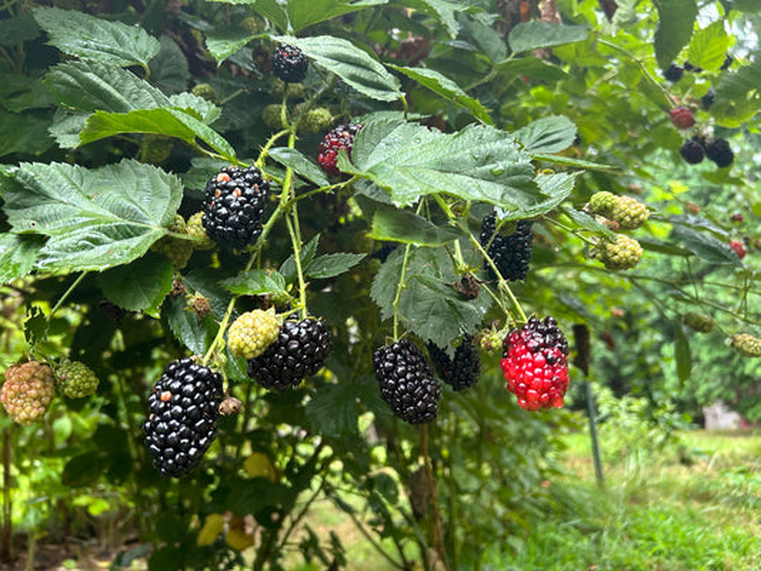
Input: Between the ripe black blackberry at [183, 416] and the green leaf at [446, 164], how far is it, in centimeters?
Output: 10.2 cm
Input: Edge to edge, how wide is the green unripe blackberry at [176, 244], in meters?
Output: 0.013 m
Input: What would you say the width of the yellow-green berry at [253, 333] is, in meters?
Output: 0.012 m
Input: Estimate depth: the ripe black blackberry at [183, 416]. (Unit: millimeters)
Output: 250 mm
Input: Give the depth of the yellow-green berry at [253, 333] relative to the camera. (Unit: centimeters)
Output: 24.9 cm
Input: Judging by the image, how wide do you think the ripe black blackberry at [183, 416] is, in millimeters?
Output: 19 mm
